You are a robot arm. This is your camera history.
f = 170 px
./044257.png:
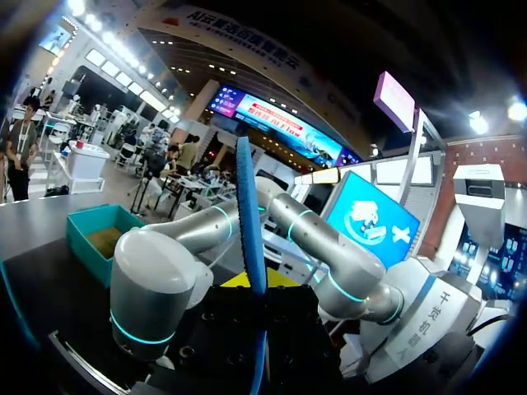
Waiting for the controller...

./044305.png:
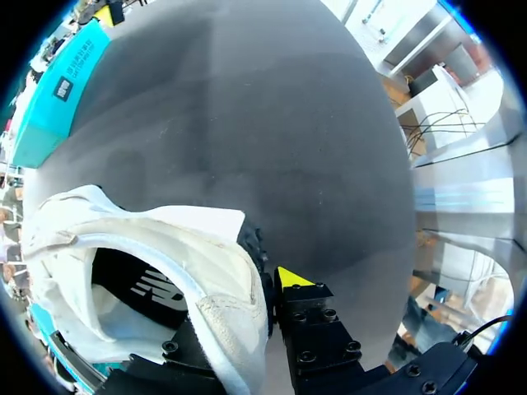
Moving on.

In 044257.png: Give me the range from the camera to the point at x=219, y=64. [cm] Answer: 493 cm from the camera.
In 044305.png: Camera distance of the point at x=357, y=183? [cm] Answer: Maybe 20 cm.
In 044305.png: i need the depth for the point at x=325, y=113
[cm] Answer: It's 20 cm away.
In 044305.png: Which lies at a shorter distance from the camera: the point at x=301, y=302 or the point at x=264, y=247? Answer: The point at x=301, y=302 is in front.
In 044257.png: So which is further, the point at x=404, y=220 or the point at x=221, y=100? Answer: Probably the point at x=221, y=100.
